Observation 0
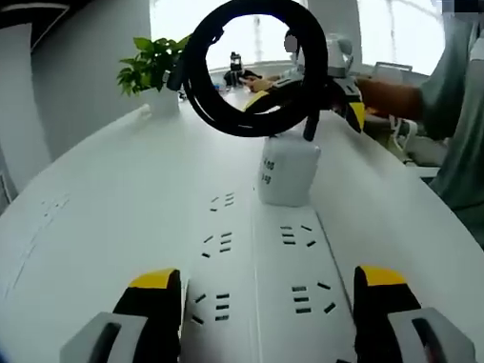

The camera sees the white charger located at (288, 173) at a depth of 136 millimeters.
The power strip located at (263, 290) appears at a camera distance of 94 millimeters.
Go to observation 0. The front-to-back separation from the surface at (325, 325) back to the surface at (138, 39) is 546 millimeters.
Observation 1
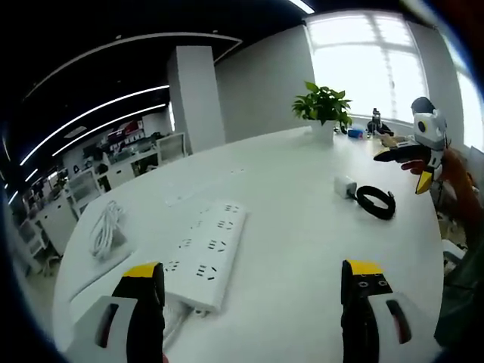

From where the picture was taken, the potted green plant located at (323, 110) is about 719 millimeters away.
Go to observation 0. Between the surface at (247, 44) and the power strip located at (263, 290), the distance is 2270 millimeters.
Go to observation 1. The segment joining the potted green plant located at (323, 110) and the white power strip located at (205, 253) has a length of 869 millimeters.
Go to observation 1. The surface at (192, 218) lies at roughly 324 millimeters from the camera.
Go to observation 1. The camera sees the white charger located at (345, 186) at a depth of 290 millimeters.
